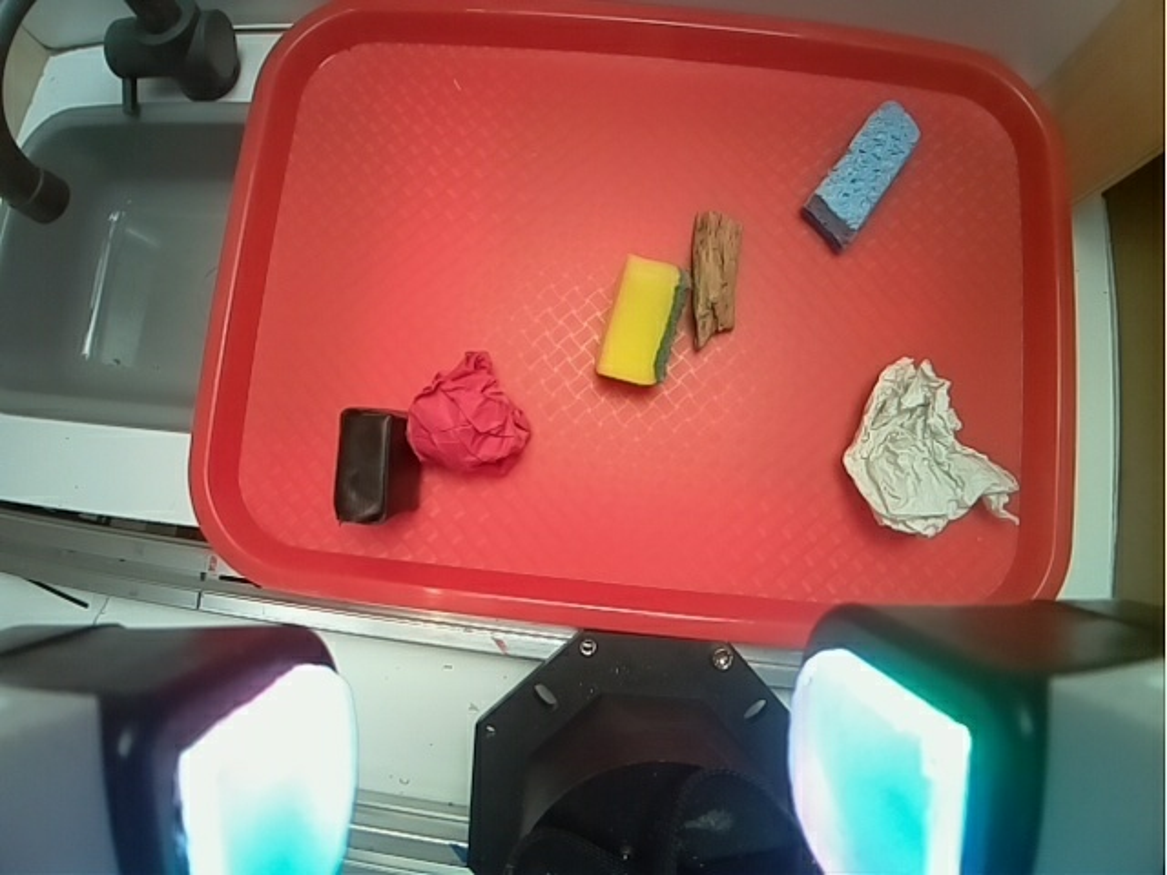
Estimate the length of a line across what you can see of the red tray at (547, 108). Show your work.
Physical size ≈ 40.0 cm
Edges: (221, 273), (1071, 366)
Size in pixels = √((1071 − 221)² + (366 − 273)²) = 855 px
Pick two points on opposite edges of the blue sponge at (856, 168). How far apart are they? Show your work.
Physical size ≈ 2.6 cm
Edges: (840, 156), (886, 190)
Size in pixels = √((886 − 840)² + (190 − 156)²) = 57 px
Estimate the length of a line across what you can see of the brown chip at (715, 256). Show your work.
Physical size ≈ 5.9 cm
Edges: (710, 338), (718, 211)
Size in pixels = √((718 − 710)² + (338 − 211)²) = 127 px
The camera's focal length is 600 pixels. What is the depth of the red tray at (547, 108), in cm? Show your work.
Depth = focal length × physical size ÷ size in pixels = 600 × 40.0 ÷ 855 = 28.1 cm
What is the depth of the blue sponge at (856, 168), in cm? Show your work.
Depth = focal length × physical size ÷ size in pixels = 600 × 2.6 ÷ 57 = 27.4 cm
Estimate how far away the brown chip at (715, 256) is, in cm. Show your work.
Depth = focal length × physical size ÷ size in pixels = 600 × 5.9 ÷ 127 = 27.9 cm
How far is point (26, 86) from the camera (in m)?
0.326
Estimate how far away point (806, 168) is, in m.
0.288
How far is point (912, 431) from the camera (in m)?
0.251
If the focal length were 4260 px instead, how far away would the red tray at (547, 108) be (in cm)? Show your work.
Depth = focal length × physical size ÷ size in pixels = 4260 × 40.0 ÷ 855 = 199.3 cm
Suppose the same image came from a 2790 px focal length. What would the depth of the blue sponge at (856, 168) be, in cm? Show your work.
Depth = focal length × physical size ÷ size in pixels = 2790 × 2.6 ÷ 57 = 127.3 cm
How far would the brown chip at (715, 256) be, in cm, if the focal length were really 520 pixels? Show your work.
Depth = focal length × physical size ÷ size in pixels = 520 × 5.9 ÷ 127 = 24.2 cm
